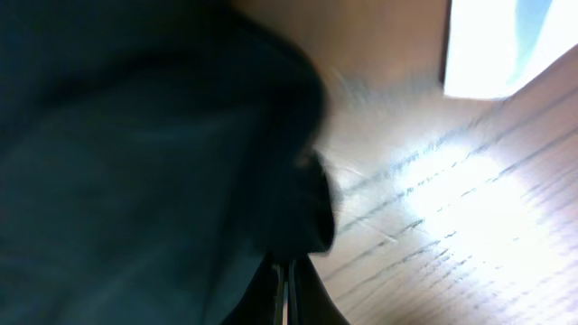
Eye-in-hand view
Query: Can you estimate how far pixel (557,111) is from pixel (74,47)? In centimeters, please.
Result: Roughly 21.9 cm.
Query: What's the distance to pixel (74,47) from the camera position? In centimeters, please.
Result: Maybe 14.4 cm.
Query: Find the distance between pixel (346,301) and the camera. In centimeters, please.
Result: Roughly 18.2 cm from the viewpoint.
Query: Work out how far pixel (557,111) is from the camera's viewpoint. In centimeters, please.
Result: Close to 11.6 cm.
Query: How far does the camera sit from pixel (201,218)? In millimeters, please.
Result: I'd say 171 mm.
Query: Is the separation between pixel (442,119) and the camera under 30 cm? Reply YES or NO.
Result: YES
